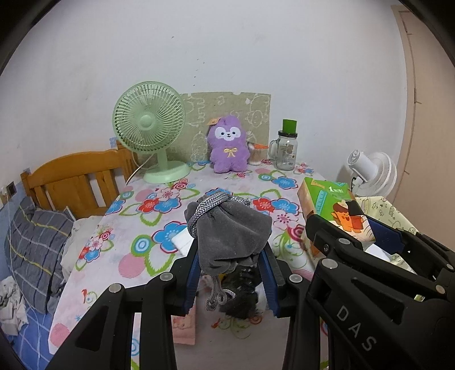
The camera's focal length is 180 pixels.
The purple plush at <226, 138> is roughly 125 millimeters across.
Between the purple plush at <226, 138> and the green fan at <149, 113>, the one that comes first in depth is the green fan.
